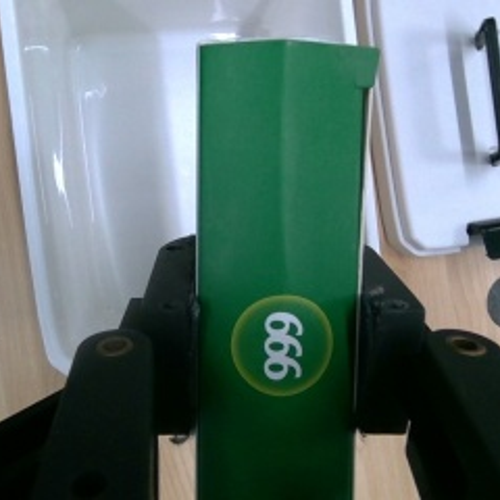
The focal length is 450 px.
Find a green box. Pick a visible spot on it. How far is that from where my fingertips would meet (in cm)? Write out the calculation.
Where the fingertips would meet: at (262, 276), depth ≈ 11.2 cm
Green box: at (284, 88), depth ≈ 7.4 cm
Forward = object depth - fingertip depth = 7.4 - 11.2 = -3.8 cm
Right of the fingertips ≈ 0.1 cm
Down from the fingertips ≈ -3.3 cm
Total distance = sqrt(forward^2 + right^2 + down^2) = sqrt((-3.8)^2 + 0.1^2 + (-3.3)^2) = 5.0 cm
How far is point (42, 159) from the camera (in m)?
0.330
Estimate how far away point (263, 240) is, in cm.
7.8
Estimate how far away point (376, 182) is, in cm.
37.8
